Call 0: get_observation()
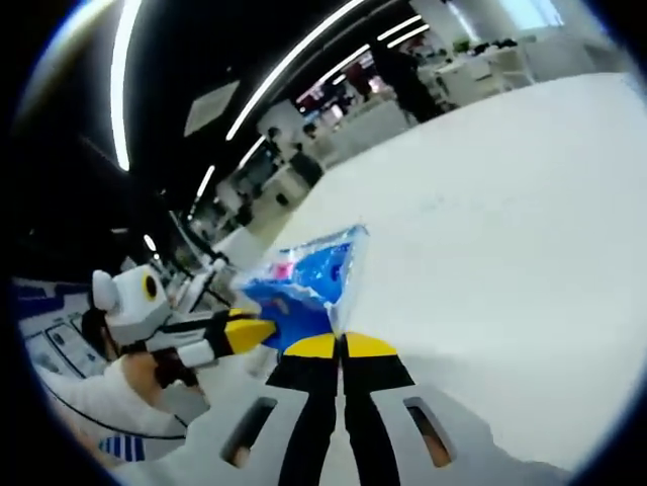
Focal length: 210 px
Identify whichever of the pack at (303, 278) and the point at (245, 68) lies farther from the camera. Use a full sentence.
Between the pack at (303, 278) and the point at (245, 68), the object deeper in the scene is the point at (245, 68).

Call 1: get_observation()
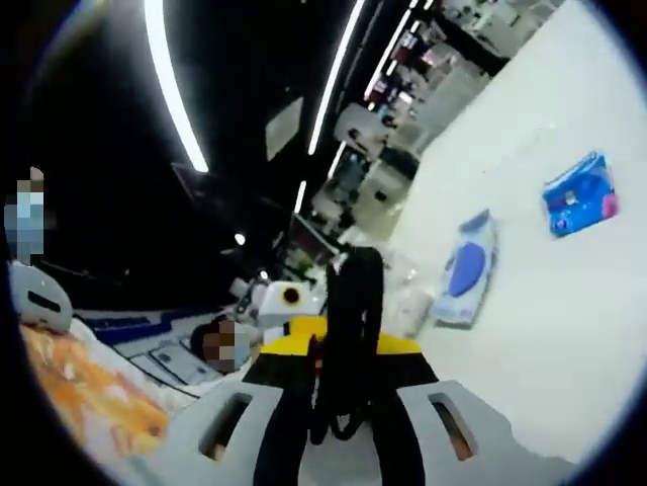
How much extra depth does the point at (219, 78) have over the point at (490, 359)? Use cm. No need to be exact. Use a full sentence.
Relative to the camera, the point at (219, 78) is deeper than the point at (490, 359) by 155 centimetres.

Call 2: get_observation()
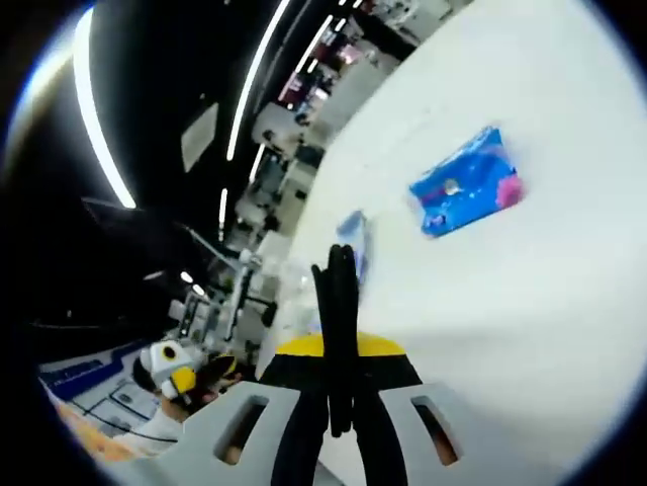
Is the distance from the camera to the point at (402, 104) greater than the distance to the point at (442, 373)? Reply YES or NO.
YES

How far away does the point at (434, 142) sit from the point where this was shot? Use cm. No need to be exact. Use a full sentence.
From the lens, the point at (434, 142) is about 29 centimetres away.

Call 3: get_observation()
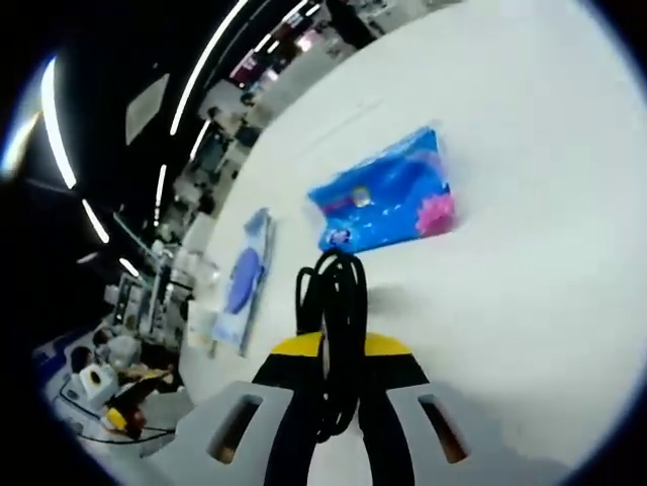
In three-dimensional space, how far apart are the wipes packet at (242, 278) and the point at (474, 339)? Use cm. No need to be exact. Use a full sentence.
The wipes packet at (242, 278) and the point at (474, 339) are 31 centimetres apart.

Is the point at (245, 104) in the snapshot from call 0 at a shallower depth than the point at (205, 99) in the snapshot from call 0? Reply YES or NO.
NO

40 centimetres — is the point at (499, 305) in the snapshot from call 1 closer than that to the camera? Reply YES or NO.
YES

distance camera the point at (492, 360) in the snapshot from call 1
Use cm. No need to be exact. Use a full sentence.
From the lens, the point at (492, 360) in the snapshot from call 1 is about 19 centimetres away.

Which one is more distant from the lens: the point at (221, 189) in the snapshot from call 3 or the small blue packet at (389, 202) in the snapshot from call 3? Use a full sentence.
As for the point at (221, 189) in the snapshot from call 3 and the small blue packet at (389, 202) in the snapshot from call 3, the farther away is the point at (221, 189) in the snapshot from call 3.

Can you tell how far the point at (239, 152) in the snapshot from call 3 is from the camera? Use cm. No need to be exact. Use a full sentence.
The point at (239, 152) in the snapshot from call 3 is at a depth of 364 centimetres.

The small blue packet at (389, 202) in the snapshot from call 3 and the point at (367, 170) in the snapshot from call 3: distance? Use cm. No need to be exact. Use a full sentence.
Measured point to point, the small blue packet at (389, 202) in the snapshot from call 3 and the point at (367, 170) in the snapshot from call 3 are 4 centimetres apart.

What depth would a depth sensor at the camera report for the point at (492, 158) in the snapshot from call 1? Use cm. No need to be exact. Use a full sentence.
The point at (492, 158) in the snapshot from call 1 is at a depth of 41 centimetres.

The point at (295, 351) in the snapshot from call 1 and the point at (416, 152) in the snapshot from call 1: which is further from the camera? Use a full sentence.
Comparing the point at (416, 152) in the snapshot from call 1 and the point at (295, 351) in the snapshot from call 1, the more distant object is the point at (416, 152) in the snapshot from call 1.

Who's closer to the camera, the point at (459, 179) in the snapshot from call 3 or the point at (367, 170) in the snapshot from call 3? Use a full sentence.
Looking at the point at (459, 179) in the snapshot from call 3 and the point at (367, 170) in the snapshot from call 3, what sits nearer the lens is the point at (459, 179) in the snapshot from call 3.

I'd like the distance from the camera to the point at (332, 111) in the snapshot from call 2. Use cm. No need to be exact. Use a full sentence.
The depth of the point at (332, 111) in the snapshot from call 2 is 106 centimetres.

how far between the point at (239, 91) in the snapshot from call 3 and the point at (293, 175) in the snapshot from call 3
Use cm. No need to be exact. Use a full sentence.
Taking depth into account, the point at (239, 91) in the snapshot from call 3 and the point at (293, 175) in the snapshot from call 3 are 470 centimetres apart.

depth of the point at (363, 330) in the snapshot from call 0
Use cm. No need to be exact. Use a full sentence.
The camera's distance to the point at (363, 330) in the snapshot from call 0 comes out to 29 centimetres.

